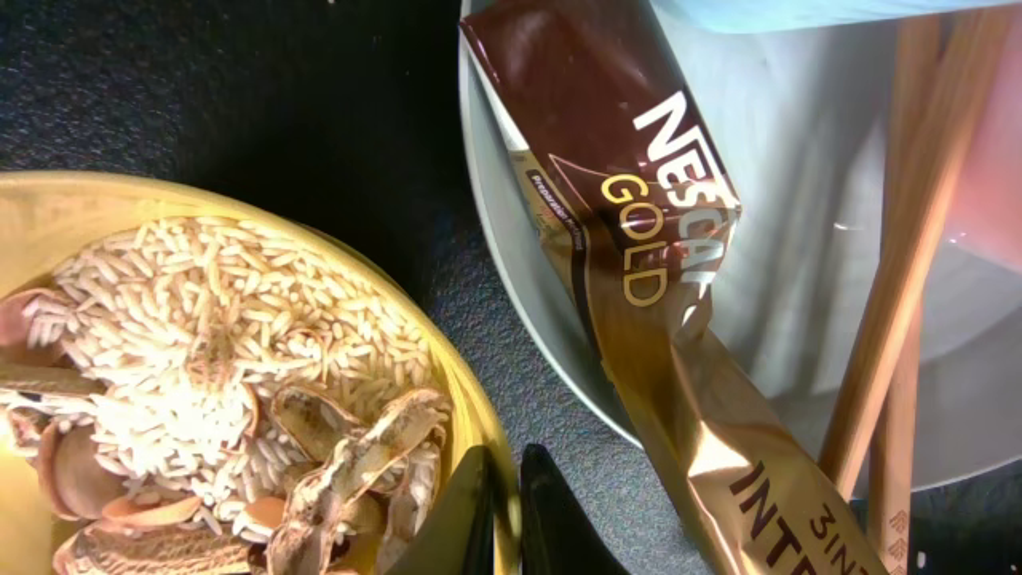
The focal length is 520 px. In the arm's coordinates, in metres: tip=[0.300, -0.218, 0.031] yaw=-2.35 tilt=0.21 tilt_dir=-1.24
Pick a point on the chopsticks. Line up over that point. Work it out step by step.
Chopsticks: pixel (895, 321)
Spot straight below the gripper: (493, 377)
Gap right in the picture ≈ 0.079 m
Gap up in the picture ≈ 0.025 m
Picture right, in the arm's axes = (cos(yaw), sin(yaw)) = (cos(-2.35), sin(-2.35)) = (-0.703, -0.711)
Picture up, in the arm's axes = (-sin(yaw), cos(yaw)) = (0.711, -0.703)
Move = gap right × picture right + gap up × picture up = 0.079 × (-0.703, -0.711) + 0.025 × (0.711, -0.703) = (-0.038, -0.074) m
Target = tip + move = (0.300, -0.218) + (-0.038, -0.074) = (0.262, -0.292) m
Length of the move = √((-0.038)² + (-0.074)²) = 0.083 m
Lined up before moving (within 0.02 m)? 0.083 ≥ 0.02, so no
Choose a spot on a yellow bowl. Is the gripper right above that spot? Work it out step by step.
Yellow bowl: pixel (419, 342)
Spot straight below the gripper: (493, 377)
Gap right in the picture ≈ -0.018 m
Gap up in the picture ≈ 0.016 m
Picture right, in the arm's axes = (cos(yaw), sin(yaw)) = (cos(-2.35), sin(-2.35)) = (-0.703, -0.711)
Picture up, in the arm's axes = (-sin(yaw), cos(yaw)) = (0.711, -0.703)
Move = gap right × picture right + gap up × picture up = -0.018 × (-0.703, -0.711) + 0.016 × (0.711, -0.703) = (0.024, 0.002) m
Target = tip + move = (0.300, -0.218) + (0.024, 0.002) = (0.324, -0.216) m
Length of the move = √(0.024² + 0.002²) = 0.024 m
Lined up (within 0.02 m)? 0.024 ≥ 0.02, so no
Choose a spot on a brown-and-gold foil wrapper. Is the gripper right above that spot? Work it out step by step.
Brown-and-gold foil wrapper: pixel (639, 240)
Spot straight below the gripper: (493, 377)
Gap right in the picture ≈ 0.026 m
Gap up in the picture ≈ 0.040 m
Picture right, in the arm's axes = (cos(yaw), sin(yaw)) = (cos(-2.35), sin(-2.35)) = (-0.703, -0.711)
Picture up, in the arm's axes = (-sin(yaw), cos(yaw)) = (0.711, -0.703)
Move = gap right × picture right + gap up × picture up = 0.026 × (-0.703, -0.711) + 0.040 × (0.711, -0.703) = (0.010, -0.047) m
Target = tip + move = (0.300, -0.218) + (0.010, -0.047) = (0.310, -0.265) m
Length of the move = √(0.010² + (-0.047)²) = 0.048 m
Lined up (within 0.02 m)? 0.048 ≥ 0.02, so no
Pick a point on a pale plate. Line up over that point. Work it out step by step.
Pale plate: pixel (799, 304)
Spot straight below the gripper: (493, 377)
Gap right in the picture ≈ 0.077 m
Gap up in the picture ≈ 0.020 m
Picture right, in the arm's axes = (cos(yaw), sin(yaw)) = (cos(-2.35), sin(-2.35)) = (-0.703, -0.711)
Picture up, in the arm's axes = (-sin(yaw), cos(yaw)) = (0.711, -0.703)
Move = gap right × picture right + gap up × picture up = 0.077 × (-0.703, -0.711) + 0.020 × (0.711, -0.703) = (-0.040, -0.069) m
Target = tip + move = (0.300, -0.218) + (-0.040, -0.069) = (0.260, -0.287) m
Length of the move = √((-0.040)² + (-0.069)²) = 0.080 m
Lined up before moving (within 0.02 m)? 0.080 ≥ 0.02, so no
